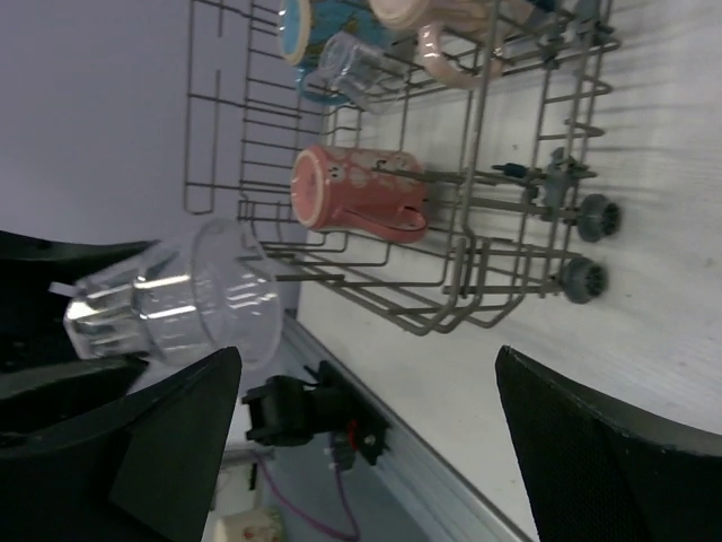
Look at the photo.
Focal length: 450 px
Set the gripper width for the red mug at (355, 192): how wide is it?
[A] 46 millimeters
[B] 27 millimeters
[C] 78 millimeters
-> C
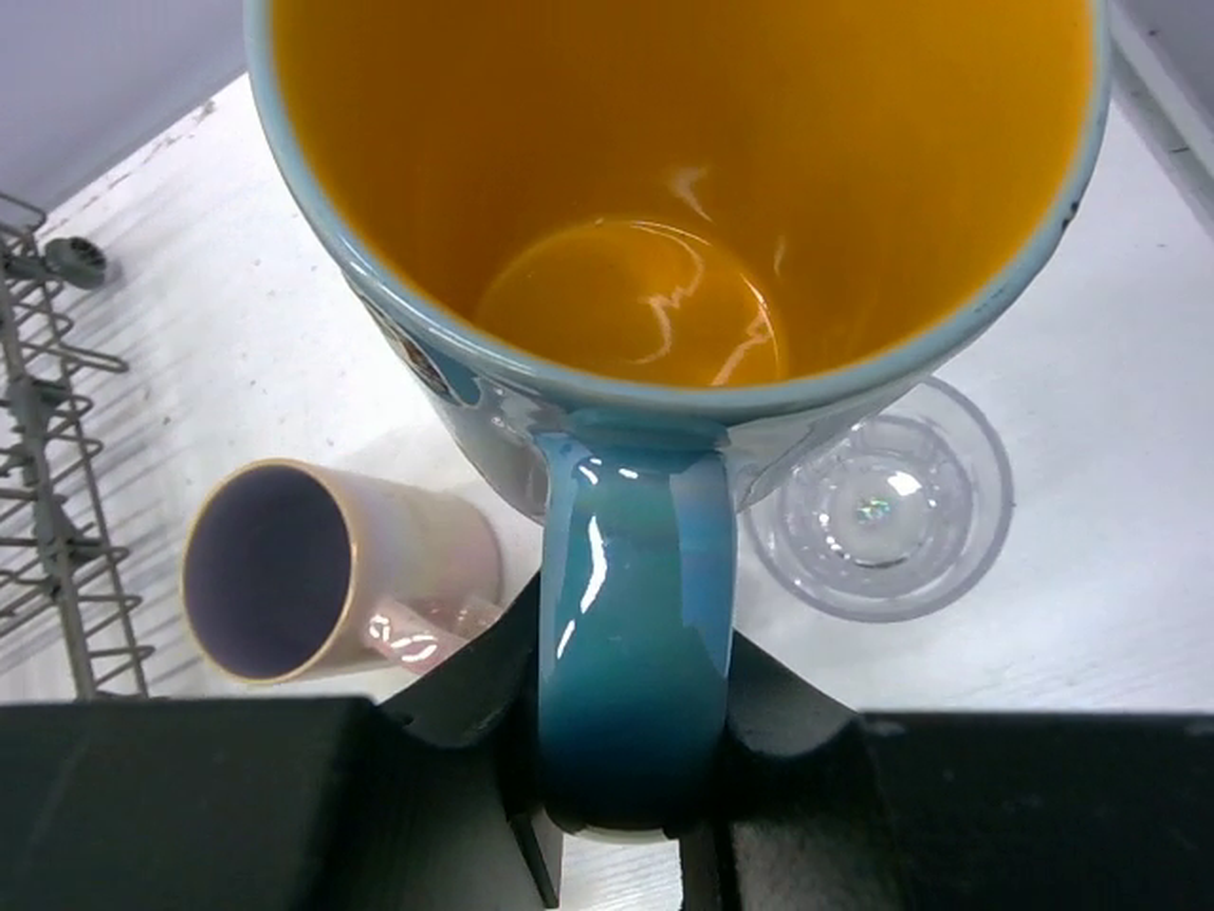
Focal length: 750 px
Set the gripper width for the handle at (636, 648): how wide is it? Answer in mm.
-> 19 millimeters
